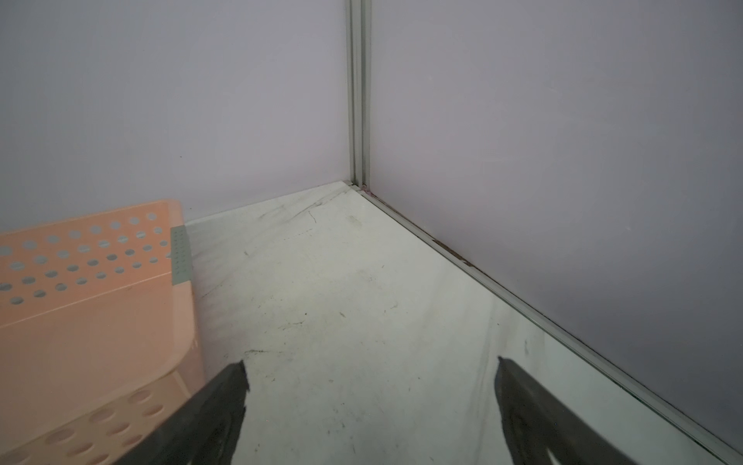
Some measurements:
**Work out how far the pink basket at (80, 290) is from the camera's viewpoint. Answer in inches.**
Approx. 10.3 inches.

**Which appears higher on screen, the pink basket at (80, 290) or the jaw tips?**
The pink basket at (80, 290).

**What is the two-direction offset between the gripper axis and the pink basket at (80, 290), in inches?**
Left: 11.2 inches; down: 3.3 inches.

